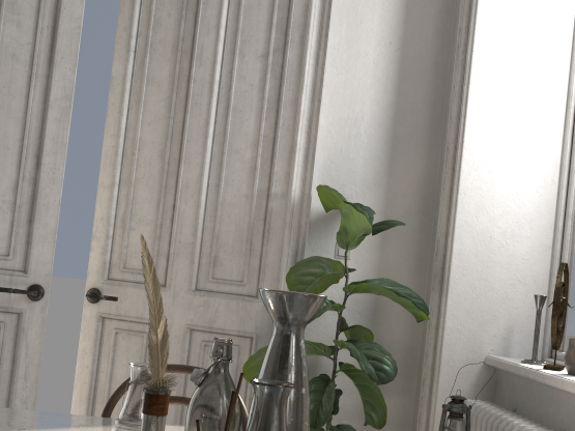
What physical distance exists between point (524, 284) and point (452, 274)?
1.10 feet

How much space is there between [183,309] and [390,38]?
1671mm

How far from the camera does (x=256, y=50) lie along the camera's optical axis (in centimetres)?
458

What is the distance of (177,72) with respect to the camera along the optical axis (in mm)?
4684

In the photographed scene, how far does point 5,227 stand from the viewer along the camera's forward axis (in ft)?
14.2

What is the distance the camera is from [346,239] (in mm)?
4060

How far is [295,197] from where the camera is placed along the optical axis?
4425 mm

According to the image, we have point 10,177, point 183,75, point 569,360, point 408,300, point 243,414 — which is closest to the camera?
point 243,414

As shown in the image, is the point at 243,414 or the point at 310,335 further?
the point at 310,335

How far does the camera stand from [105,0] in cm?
4309

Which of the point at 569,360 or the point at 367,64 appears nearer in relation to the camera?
the point at 569,360

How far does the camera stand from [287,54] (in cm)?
450

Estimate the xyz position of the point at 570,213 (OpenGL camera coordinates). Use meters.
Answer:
(1.25, 0.01, -4.11)

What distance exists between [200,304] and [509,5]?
202 cm

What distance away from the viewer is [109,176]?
4731 millimetres

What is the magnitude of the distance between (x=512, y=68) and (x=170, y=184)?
5.73ft

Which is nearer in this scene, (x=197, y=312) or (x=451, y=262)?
(x=451, y=262)

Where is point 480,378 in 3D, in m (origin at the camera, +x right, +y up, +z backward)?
(0.86, -0.73, -4.10)

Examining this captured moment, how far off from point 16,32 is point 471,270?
241 cm

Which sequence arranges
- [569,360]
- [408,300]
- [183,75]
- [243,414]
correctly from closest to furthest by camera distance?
[243,414] < [569,360] < [408,300] < [183,75]

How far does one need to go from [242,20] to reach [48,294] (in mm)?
1657

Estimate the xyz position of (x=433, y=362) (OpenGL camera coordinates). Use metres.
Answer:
(0.66, -0.66, -4.16)

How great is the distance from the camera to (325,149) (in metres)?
4.46
